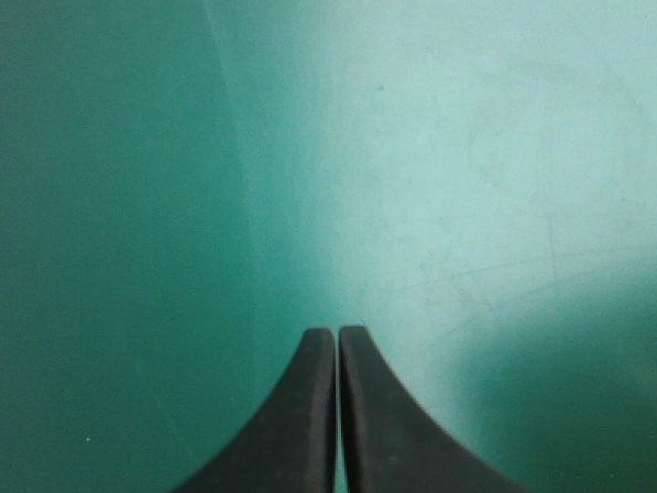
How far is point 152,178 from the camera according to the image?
0.922 feet

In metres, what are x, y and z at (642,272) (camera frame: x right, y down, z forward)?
(0.164, 0.013, 0.287)

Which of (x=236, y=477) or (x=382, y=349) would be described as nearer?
(x=236, y=477)

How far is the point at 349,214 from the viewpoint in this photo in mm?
283

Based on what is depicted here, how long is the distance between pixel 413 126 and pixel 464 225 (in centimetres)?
5.9

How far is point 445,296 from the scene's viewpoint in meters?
0.283

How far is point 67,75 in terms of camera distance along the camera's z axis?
0.283m

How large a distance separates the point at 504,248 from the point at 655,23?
0.498 ft

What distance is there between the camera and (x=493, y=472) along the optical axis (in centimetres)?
6.7

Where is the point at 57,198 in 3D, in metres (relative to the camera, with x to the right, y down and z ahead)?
(-0.138, -0.025, 0.279)

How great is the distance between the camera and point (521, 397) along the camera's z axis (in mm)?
281

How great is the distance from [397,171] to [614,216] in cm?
11.7

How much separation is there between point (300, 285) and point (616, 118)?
0.192 m

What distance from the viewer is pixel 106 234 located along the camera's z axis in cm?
27.9

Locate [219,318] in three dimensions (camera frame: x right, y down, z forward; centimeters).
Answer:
(-5.5, 3.6, 27.8)

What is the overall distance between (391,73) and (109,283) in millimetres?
182

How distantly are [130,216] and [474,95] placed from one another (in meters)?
0.192

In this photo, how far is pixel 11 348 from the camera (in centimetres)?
27.4

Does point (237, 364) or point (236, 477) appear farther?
point (237, 364)

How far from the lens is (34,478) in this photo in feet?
0.887
